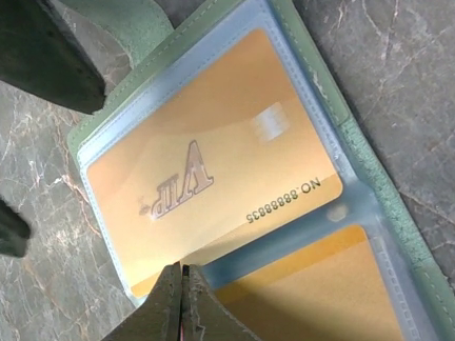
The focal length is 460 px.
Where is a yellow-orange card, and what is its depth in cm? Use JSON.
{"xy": [218, 171], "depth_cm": 14.1}
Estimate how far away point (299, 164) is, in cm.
12.6
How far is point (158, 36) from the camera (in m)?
0.16
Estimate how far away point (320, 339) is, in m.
0.12
